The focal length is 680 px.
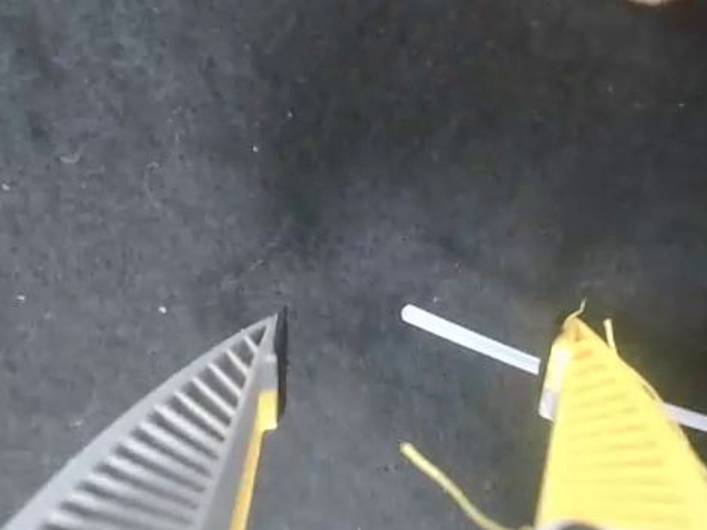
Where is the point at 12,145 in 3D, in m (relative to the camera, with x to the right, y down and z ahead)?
(-0.066, -0.023, 0.132)

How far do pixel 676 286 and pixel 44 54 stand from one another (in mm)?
131

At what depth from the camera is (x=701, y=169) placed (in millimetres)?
131

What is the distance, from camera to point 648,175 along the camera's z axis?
0.432ft

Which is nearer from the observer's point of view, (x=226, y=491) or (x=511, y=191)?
(x=226, y=491)

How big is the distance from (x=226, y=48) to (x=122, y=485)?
0.251 ft

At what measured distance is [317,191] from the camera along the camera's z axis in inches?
5.31

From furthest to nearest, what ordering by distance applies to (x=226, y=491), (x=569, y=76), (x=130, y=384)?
(x=130, y=384)
(x=569, y=76)
(x=226, y=491)

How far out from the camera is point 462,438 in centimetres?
15.8

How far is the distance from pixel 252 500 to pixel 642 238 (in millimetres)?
106

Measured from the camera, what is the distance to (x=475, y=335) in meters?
0.147

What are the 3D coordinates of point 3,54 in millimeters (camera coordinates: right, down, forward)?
(-64, -39, 125)

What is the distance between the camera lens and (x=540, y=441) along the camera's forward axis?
0.158 metres

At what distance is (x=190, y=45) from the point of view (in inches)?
4.88

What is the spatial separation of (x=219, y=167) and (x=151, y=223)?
1.9 centimetres

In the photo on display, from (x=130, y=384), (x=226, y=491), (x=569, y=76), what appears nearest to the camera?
(x=226, y=491)

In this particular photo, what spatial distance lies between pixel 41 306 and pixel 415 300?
7.9 cm

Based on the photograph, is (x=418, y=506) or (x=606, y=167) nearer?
(x=606, y=167)

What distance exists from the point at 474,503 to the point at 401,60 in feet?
0.342

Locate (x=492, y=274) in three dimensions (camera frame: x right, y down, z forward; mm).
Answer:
(29, 2, 141)

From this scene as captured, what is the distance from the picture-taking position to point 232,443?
0.322 feet

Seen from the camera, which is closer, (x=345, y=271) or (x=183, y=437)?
(x=183, y=437)

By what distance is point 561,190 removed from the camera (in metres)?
0.134
